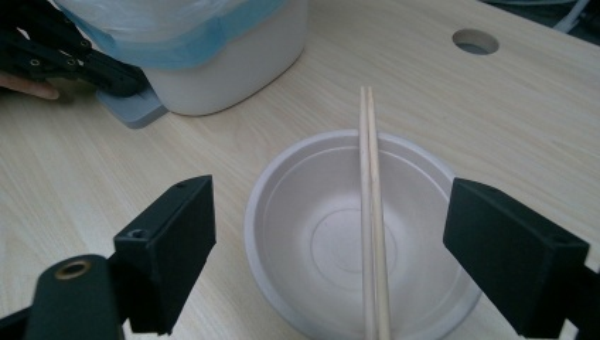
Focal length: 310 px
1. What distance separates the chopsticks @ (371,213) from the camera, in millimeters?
approximately 167 mm
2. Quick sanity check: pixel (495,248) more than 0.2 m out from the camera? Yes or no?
no
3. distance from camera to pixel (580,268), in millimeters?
approximately 64 mm
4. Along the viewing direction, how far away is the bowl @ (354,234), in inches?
approximately 8.3 in
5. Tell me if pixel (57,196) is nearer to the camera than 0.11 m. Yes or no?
no
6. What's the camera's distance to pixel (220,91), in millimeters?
approximately 262 mm
